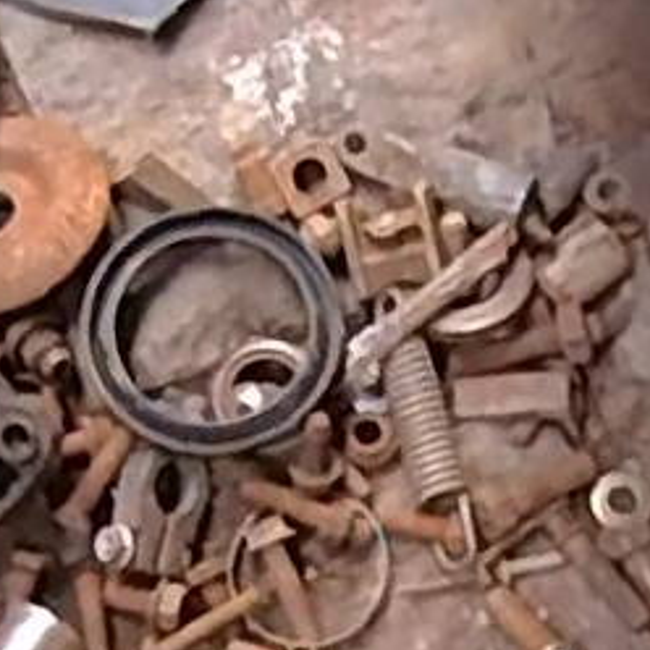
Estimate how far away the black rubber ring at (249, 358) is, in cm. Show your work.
Edge pixels: (77, 333), (348, 333)
Physical size ≈ 7.9 cm
Apparent size = 348 − 77 = 271 px
Focal length ≈ 1670 px
Depth = focal length × physical size ÷ apparent size = 1670 × 7.9 ÷ 271 = 48.7 cm
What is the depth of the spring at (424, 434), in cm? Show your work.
Edge pixels: (411, 333), (468, 562)
Physical size ≈ 6.8 cm
Apparent size = √((468 − 411)² + (562 − 333)²) = 236 px
Depth = focal length × physical size ÷ apparent size = 1670 × 6.8 ÷ 236 = 48.1 cm
